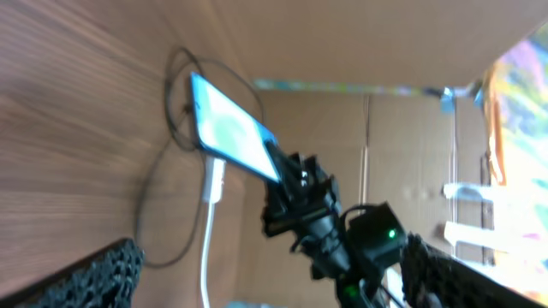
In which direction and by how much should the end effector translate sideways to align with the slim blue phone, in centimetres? 3.7 to the left
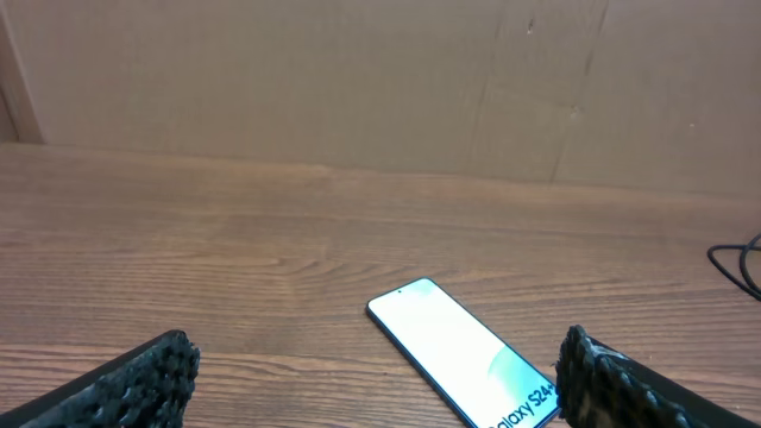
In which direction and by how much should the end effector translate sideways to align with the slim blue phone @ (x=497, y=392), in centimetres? 8.3 to the right
